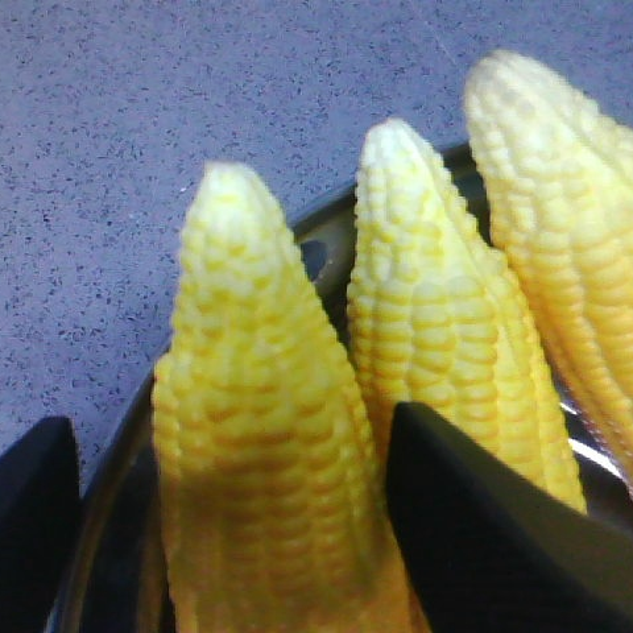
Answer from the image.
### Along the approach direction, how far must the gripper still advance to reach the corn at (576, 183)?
2.3 cm.

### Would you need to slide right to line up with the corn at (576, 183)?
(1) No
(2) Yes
2

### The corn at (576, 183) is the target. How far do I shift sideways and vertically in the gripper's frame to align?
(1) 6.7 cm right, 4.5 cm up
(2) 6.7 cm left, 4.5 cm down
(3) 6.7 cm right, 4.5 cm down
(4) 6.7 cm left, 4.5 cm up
1

